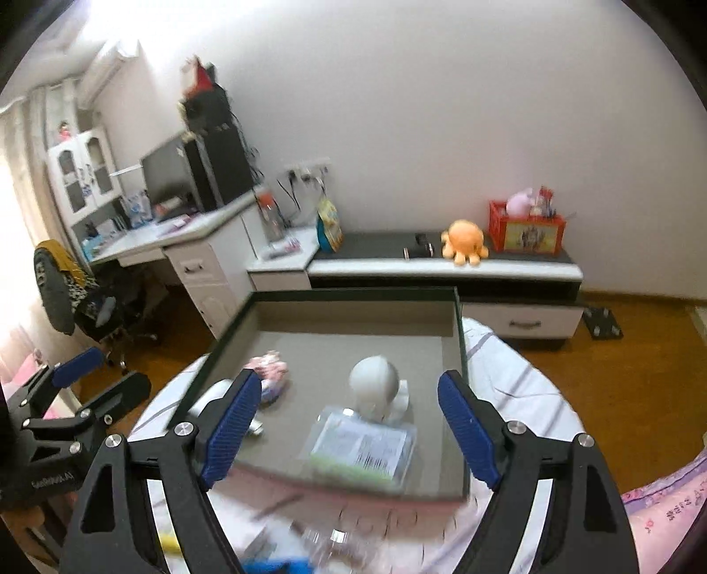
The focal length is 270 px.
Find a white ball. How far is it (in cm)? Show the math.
Location: (374, 381)
Endpoints: (363, 359), (386, 404)
Size in the image = sqrt((386 - 363)^2 + (404 - 359)^2) = 51 px
Physical size ≈ 4.3 cm
Depth = focal length * physical size / size in the image = 270 * 4.3 / 51 = 22.8 cm
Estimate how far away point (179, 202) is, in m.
1.40
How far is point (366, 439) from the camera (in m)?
0.20
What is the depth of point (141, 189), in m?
1.50
